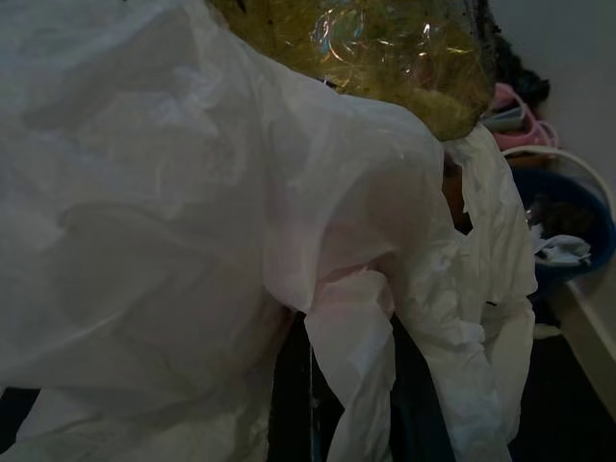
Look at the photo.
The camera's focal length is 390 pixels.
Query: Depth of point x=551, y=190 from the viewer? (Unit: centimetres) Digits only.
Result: 89.0
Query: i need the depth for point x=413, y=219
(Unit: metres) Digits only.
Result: 0.094
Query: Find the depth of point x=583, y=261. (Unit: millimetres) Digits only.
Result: 723
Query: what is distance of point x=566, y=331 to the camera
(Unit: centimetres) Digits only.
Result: 92.5
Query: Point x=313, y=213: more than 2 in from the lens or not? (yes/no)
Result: yes
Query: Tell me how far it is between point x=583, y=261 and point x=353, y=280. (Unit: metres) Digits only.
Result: 0.823
